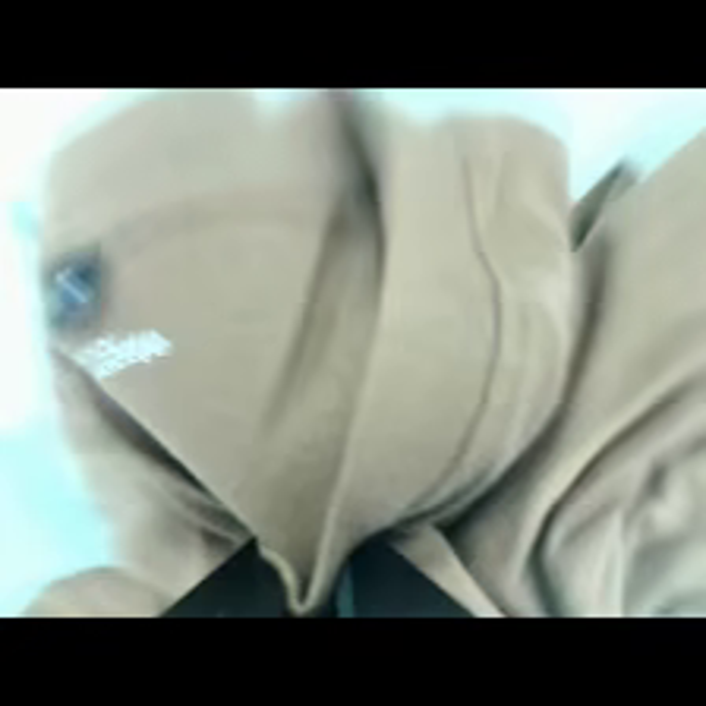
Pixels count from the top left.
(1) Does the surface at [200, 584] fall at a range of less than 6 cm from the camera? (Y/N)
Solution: N
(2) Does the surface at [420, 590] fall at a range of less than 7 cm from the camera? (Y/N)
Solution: N
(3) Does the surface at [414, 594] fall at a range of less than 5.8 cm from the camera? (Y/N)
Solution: N
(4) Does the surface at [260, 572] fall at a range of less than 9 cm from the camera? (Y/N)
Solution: N
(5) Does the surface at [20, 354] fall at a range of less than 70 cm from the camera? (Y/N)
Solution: Y
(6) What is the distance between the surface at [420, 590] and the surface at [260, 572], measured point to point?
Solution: around 1.3 in
